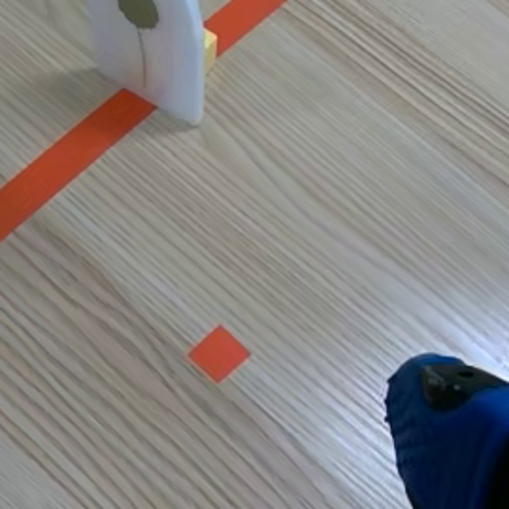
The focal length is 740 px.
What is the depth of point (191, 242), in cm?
33.8
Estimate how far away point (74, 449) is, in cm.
30.6
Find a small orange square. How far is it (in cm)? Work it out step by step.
Pixel: (217, 355)
Endpoints: (203, 339), (235, 371)
Apparent size = √((235 - 203)² + (371 - 339)²) = 45 px
Physical size ≈ 2.0 cm
Distance = focal length × physical size / apparent size = 740 × 2.0 / 45 = 32.9 cm
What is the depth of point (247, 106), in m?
0.36
